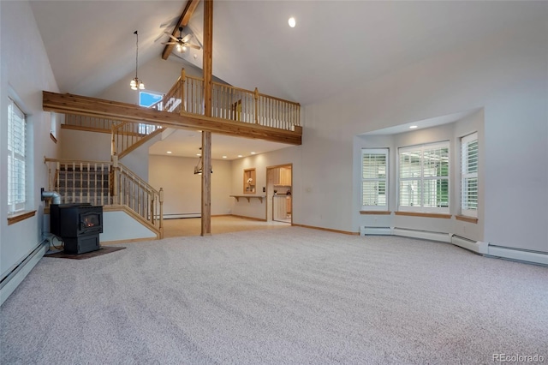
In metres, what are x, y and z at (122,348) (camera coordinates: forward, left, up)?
(1.87, 1.06, -1.15)

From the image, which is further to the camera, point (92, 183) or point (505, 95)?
point (92, 183)

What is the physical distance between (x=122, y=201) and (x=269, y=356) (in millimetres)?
5115

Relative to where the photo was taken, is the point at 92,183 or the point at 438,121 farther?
the point at 92,183

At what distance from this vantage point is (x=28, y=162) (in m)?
4.02

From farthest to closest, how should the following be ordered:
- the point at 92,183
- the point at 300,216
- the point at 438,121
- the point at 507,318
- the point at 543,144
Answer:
the point at 300,216 → the point at 92,183 → the point at 438,121 → the point at 543,144 → the point at 507,318

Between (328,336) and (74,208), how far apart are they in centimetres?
451

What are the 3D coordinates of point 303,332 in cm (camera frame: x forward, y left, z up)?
(208, -23, -116)

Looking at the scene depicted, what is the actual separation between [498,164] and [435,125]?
68.4 inches

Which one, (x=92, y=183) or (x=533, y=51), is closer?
(x=533, y=51)

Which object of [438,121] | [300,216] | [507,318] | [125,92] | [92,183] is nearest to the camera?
[507,318]

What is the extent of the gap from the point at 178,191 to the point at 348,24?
867 centimetres

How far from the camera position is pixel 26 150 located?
400 cm

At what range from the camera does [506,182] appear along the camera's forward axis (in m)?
4.47

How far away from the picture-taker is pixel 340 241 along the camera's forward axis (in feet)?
19.7

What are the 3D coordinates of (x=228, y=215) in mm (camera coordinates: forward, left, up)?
(12000, 2047, -1473)

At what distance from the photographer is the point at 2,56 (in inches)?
104

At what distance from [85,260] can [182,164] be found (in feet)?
24.1

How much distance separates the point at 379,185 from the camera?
693 cm

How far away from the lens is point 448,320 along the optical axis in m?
2.33

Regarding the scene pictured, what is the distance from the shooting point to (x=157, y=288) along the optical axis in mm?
3053

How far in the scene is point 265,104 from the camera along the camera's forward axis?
820cm

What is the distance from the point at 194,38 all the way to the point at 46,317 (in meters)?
8.65
